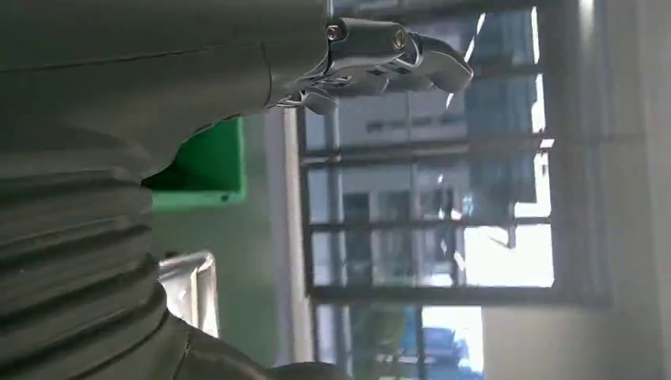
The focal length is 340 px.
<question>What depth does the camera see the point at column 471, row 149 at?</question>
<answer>2.61 m.</answer>
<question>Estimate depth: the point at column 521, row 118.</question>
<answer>2.49 m.</answer>
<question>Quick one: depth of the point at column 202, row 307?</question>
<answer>0.39 m.</answer>
